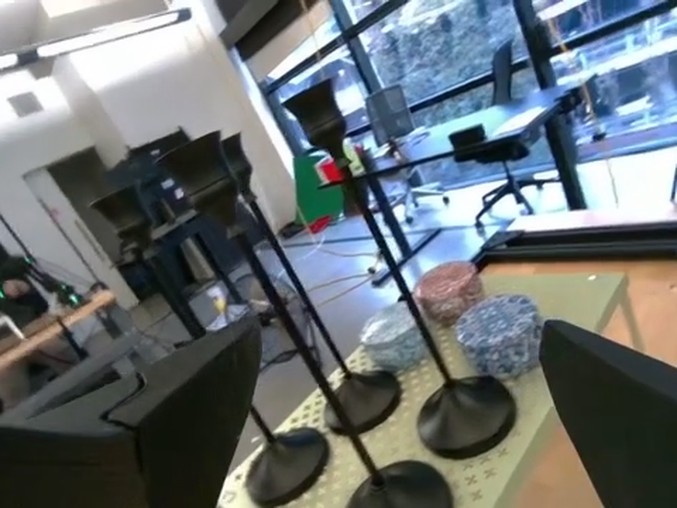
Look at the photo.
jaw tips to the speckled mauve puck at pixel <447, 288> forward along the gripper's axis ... 29 cm
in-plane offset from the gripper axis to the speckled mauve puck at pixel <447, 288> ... right 7 cm / down 11 cm
